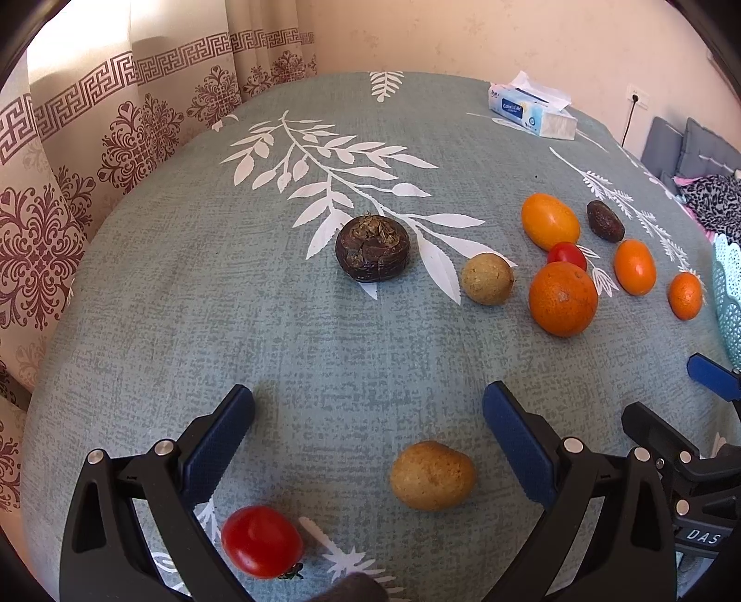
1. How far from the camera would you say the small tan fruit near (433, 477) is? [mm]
78 mm.
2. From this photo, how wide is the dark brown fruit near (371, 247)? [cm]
3.8 cm.
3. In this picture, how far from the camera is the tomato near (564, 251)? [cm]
13.7 cm.
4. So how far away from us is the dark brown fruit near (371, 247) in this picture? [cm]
14.1 cm.
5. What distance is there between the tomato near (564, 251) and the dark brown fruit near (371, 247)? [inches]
4.5 in.
